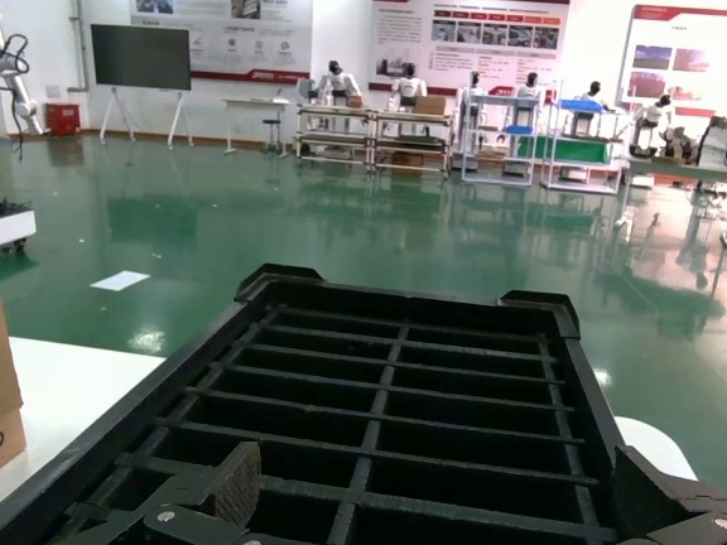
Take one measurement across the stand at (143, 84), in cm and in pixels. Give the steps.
Physical size ≈ 127.4 cm
Edges: (96, 84), (191, 84)
Size in pixels = 191 − 96 = 95 px
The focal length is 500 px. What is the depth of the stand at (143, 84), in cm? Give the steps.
Distance = focal length × physical size / size in pixels = 500 × 127.4 / 95 = 670.5 cm
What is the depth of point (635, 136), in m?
5.578
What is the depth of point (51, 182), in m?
4.566
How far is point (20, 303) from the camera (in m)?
2.343
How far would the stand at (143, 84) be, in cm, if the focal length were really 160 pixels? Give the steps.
Distance = focal length × physical size / size in pixels = 160 × 127.4 / 95 = 214.6 cm
